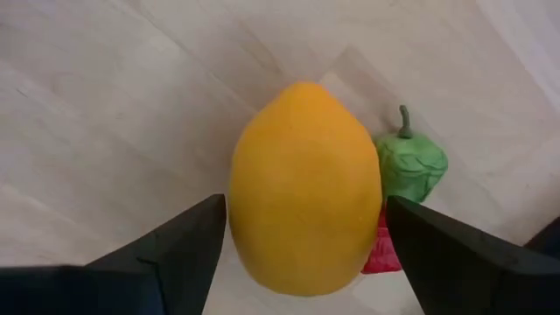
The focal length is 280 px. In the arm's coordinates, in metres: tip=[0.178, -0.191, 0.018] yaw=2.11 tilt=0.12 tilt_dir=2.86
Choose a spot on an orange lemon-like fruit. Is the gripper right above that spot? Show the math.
Orange lemon-like fruit: pixel (306, 176)
Spot straight below the gripper: (309, 206)
Gap right in the image: about -0.005 m
Gap up in the image: about 0.019 m
Image right, in the arm's axes = (cos(yaw), sin(yaw)) = (cos(2.11), sin(2.11)) = (-0.513, 0.858)
Image up, in the arm's axes = (-sin(yaw), cos(yaw)) = (-0.858, -0.513)
Move = gap right * image right + gap up * image up = -0.005 * (-0.513, 0.858) + 0.019 * (-0.858, -0.513) = (-0.014, -0.014) m
Goal = tip + move = (0.178, -0.191) + (-0.014, -0.014) = (0.164, -0.205) m
Length of the move = sqrt((-0.014)^2 + (-0.014)^2) = 0.01980 m
Lined up (within 0.02 m)? 0.01980 < 0.02, so yes
